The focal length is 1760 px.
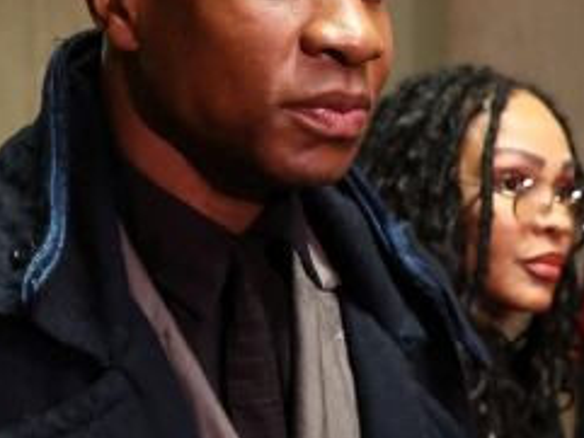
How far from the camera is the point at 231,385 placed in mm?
1480

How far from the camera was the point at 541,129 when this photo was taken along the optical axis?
8.77 ft

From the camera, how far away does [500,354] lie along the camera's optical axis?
2.63 metres

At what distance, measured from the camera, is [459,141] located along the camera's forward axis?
2.64m

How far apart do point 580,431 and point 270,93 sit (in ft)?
4.53

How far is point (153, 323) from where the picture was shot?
4.69ft

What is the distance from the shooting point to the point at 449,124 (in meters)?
2.66

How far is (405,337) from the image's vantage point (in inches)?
64.4

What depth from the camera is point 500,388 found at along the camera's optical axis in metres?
2.57

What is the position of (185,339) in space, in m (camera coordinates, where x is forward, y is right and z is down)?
(1.45, -0.09, 0.10)

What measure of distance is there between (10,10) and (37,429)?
6632mm

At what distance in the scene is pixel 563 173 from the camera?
2.66 metres

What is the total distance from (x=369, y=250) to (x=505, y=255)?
0.96 meters

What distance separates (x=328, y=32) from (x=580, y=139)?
4.14 meters

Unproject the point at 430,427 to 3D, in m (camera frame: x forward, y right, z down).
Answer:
(1.61, 0.13, 0.19)

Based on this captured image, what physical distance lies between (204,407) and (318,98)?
271 mm

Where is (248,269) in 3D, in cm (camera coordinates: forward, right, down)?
(152, -4, 4)
